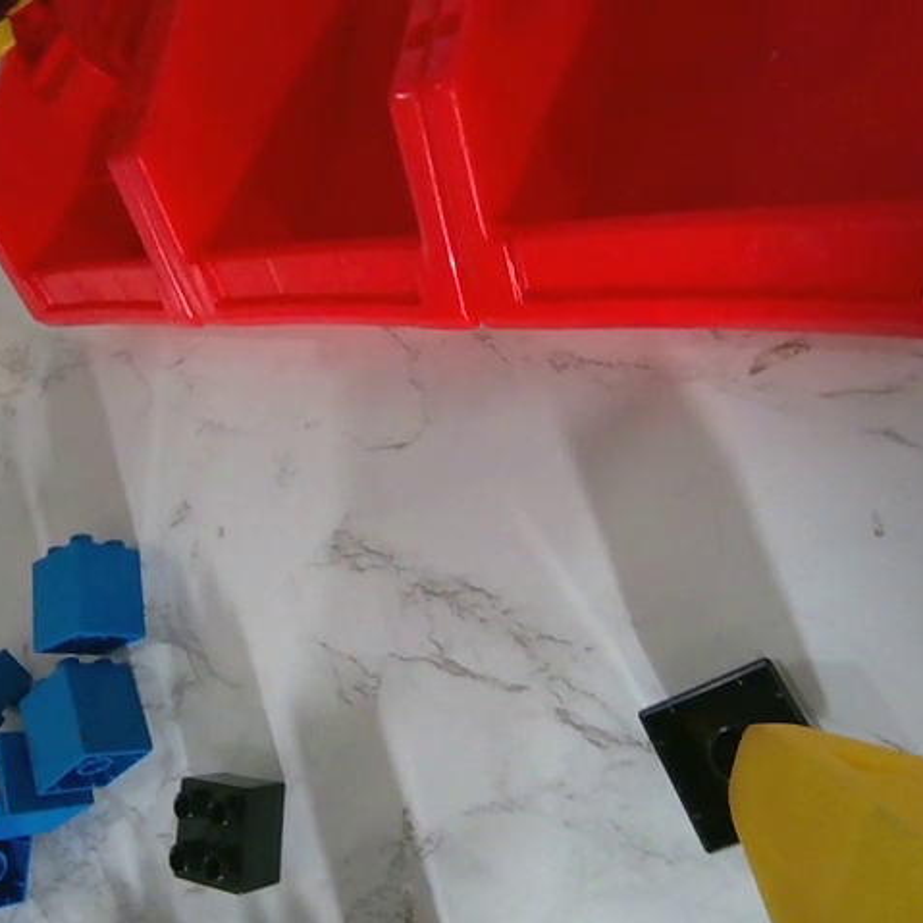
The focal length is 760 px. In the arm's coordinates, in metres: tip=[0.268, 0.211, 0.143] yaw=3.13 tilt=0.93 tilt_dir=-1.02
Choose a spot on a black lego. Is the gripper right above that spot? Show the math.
Black lego: at (241, 837)
Where the gripper would land: (631, 741)
Gap right in the picture ≈ -0.123 m
Gap up in the picture ≈ -0.031 m
Picture right, in the arm's axes = (cos(yaw), sin(yaw)) = (cos(3.13), sin(3.13)) = (-1.000, 0.012)
Picture up, in the arm's axes = (-sin(yaw), cos(yaw)) = (-0.012, -1.000)
Move = gap right × picture right + gap up × picture up = -0.123 × (-1.000, 0.012) + (-0.031) × (-0.012, -1.000) = (0.123, 0.030) m
New position = tip + move = (0.268, 0.211) + (0.123, 0.030) = (0.391, 0.241) m
Distance to move = √(0.123² + 0.030²) = 0.127 m
Lined up (within 0.02 m)? 0.127 ≥ 0.02, so no
